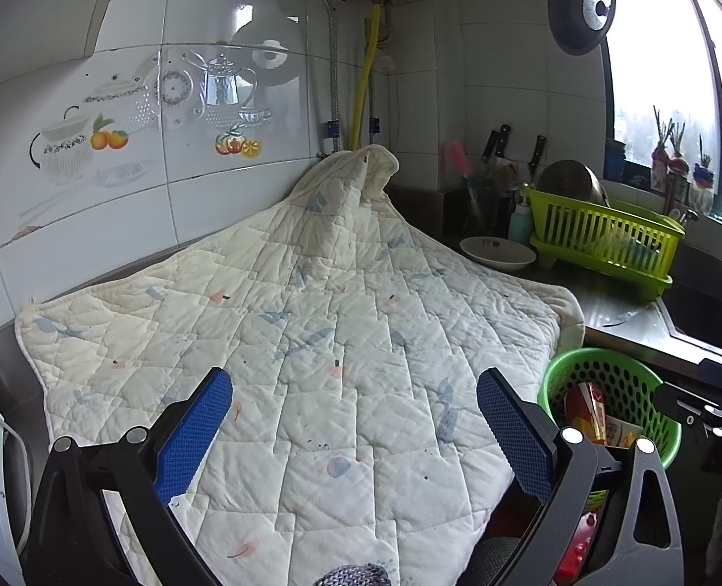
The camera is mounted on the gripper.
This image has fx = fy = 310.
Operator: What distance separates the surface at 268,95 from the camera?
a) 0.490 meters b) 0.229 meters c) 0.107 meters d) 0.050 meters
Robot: a) 0.490 meters
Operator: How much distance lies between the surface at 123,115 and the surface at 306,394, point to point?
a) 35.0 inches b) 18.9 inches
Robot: b) 18.9 inches
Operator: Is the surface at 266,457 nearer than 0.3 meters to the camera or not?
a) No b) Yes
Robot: b) Yes
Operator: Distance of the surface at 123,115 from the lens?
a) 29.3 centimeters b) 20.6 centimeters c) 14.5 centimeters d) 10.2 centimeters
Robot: a) 29.3 centimeters
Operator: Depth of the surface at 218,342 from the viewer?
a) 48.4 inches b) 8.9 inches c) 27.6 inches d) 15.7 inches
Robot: d) 15.7 inches
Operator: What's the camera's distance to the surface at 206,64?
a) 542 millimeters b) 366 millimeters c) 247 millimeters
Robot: b) 366 millimeters
